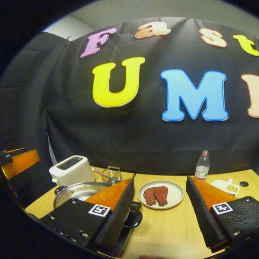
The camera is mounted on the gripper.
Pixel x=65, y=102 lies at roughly 0.687 meters from the camera.
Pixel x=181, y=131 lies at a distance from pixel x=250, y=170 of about 0.572 meters.
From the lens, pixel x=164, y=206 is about 0.354 meters away.
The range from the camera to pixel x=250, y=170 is 0.366 meters.
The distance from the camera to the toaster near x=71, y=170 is 0.427 meters.
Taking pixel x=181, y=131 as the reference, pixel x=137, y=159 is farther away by 0.107 meters.
